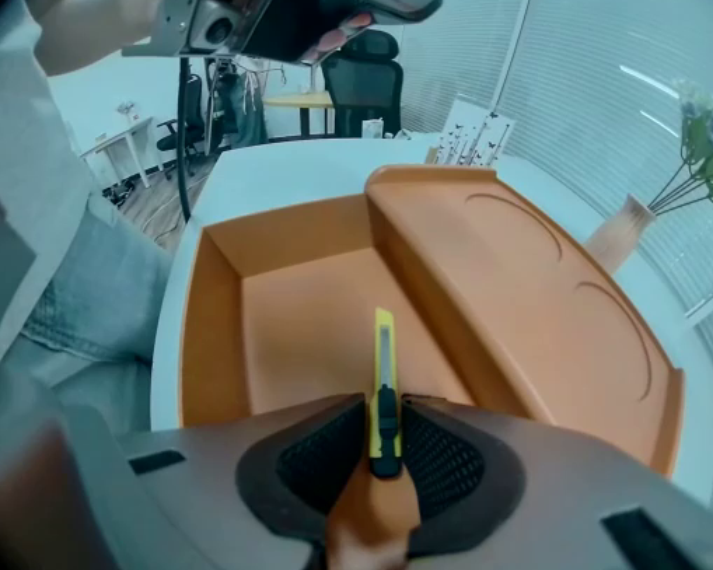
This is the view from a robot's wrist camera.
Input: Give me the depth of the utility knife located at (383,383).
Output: 11.4 centimetres
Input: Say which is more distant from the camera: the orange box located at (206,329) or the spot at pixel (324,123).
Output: the spot at pixel (324,123)
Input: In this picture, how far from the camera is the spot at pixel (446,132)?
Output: 25.4 centimetres
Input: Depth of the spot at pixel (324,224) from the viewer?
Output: 15.9 centimetres
